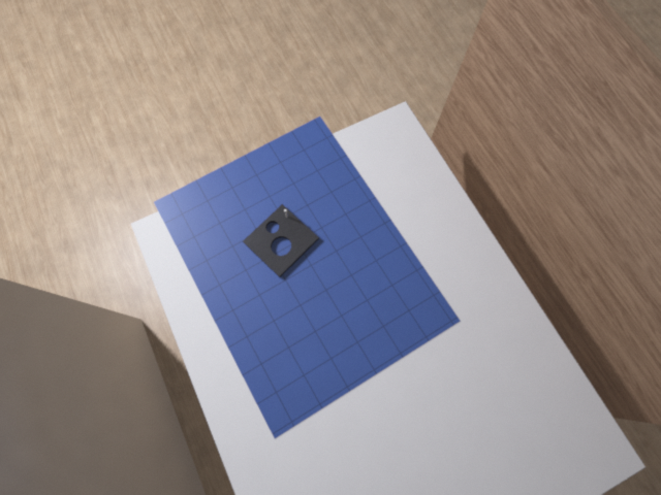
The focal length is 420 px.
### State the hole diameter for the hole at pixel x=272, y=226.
26 millimeters.

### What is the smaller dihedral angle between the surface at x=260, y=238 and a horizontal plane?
0°.

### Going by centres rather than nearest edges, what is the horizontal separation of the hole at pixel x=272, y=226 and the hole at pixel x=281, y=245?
42 millimeters.

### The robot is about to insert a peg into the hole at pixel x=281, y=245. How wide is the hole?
39 millimeters.

